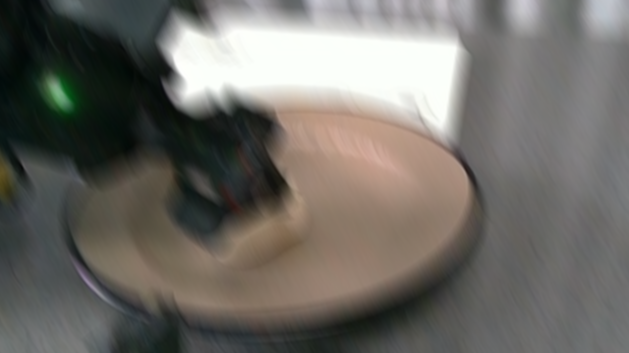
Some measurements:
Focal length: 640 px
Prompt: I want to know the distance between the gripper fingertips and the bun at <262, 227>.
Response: 24.7 cm.

